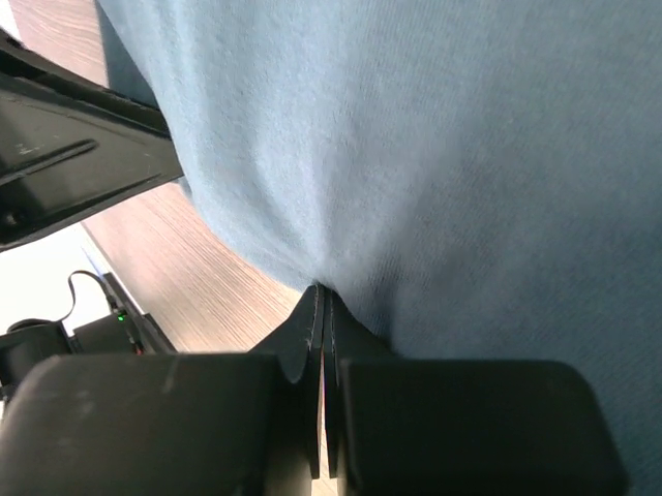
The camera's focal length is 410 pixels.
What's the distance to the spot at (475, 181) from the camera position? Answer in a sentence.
Its depth is about 0.092 meters.

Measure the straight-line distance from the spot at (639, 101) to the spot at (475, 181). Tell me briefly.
~0.033 meters

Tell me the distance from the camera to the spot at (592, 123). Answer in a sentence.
The camera is 0.073 meters from the spot at (592, 123).

